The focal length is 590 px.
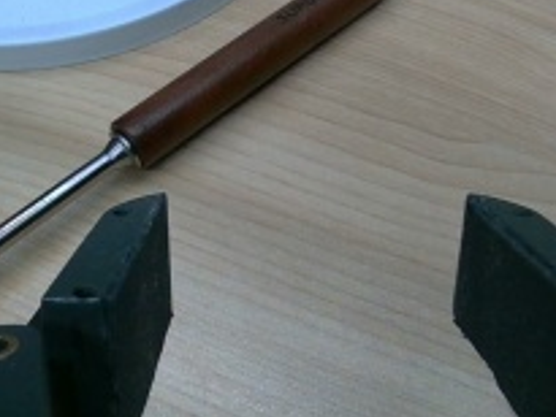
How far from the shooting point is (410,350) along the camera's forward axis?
0.508 feet

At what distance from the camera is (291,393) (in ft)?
0.489

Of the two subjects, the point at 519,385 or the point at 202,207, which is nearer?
the point at 519,385

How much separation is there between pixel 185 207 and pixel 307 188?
1.49 inches

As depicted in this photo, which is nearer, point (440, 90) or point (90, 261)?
point (90, 261)

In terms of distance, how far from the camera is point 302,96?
0.668 ft

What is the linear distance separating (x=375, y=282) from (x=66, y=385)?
0.355 ft

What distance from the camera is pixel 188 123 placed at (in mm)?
183

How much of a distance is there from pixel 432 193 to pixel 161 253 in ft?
0.355

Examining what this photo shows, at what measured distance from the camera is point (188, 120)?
183 millimetres

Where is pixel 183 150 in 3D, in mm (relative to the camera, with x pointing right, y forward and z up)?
(-31, 192, 19)

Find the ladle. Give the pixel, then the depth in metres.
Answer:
[253,58], 0.193 metres

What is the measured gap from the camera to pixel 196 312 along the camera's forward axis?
0.161m

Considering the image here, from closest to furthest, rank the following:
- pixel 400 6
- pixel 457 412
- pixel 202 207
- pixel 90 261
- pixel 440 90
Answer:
pixel 90 261
pixel 457 412
pixel 202 207
pixel 440 90
pixel 400 6

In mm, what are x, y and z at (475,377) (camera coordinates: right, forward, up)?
(50, 151, -43)

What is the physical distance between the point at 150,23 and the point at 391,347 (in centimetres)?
14.2

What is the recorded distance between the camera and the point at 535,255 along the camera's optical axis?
81 mm

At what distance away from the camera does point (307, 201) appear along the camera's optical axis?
180mm
